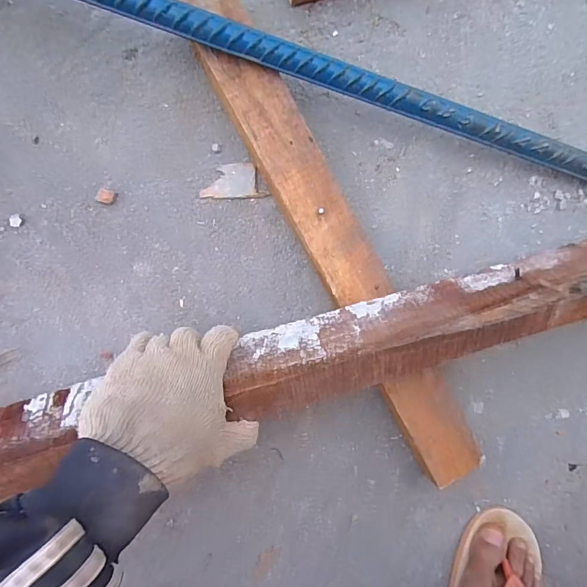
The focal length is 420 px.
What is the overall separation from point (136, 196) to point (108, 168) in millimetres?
36

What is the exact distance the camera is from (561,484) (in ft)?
1.48

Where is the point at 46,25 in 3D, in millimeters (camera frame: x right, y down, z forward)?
(-226, -245, 381)

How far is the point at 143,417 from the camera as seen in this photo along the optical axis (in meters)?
0.27

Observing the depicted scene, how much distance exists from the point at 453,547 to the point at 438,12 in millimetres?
549

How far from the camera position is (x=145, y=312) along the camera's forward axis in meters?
0.40

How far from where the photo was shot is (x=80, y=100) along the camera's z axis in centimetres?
39.0

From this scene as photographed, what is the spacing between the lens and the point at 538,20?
17.04 inches

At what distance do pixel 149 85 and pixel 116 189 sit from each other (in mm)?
105

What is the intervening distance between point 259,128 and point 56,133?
0.624 feet

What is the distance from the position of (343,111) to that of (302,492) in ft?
1.26

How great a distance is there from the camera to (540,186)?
438 mm

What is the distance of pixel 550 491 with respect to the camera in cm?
44.7

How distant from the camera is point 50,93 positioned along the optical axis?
38.6cm

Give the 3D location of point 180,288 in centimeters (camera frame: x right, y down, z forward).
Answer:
(-10.9, -0.5, 40.4)

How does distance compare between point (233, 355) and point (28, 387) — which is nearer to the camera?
point (233, 355)

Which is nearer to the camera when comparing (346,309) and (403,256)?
(346,309)

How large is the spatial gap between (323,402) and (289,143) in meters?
0.25

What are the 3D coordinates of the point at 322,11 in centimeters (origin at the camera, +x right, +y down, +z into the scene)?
(2.9, -28.3, 41.7)

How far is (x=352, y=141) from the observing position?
42.2cm

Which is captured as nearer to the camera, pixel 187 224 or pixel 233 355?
pixel 233 355
